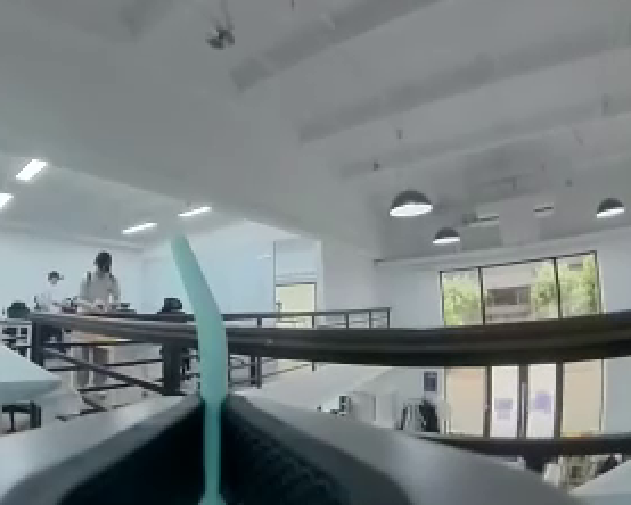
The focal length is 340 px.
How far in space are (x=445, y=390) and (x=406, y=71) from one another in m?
6.726

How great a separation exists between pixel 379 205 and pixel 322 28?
14.848 ft

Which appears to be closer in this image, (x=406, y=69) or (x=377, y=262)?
(x=406, y=69)

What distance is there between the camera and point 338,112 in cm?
493.8

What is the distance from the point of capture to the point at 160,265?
520.6 cm

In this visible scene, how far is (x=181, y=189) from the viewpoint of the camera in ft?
10.661

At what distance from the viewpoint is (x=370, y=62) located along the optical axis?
3.892 metres

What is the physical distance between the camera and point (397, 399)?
8.045 m

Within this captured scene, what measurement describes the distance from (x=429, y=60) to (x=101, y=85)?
3.681m

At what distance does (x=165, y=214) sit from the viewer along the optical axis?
5301 mm

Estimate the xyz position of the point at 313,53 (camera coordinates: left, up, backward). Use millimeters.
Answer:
(-63, 2117, -3424)

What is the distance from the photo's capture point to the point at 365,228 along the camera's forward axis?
284.49 inches

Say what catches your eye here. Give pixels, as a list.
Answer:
- straw (203, 330)

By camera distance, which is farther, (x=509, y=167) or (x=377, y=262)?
(x=377, y=262)

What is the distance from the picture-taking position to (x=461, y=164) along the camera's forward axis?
19.844ft

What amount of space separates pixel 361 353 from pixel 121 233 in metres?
5.530

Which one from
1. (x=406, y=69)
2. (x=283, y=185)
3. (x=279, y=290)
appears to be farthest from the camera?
(x=279, y=290)

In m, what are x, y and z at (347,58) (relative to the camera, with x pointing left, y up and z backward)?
(-0.450, 2.191, -3.693)
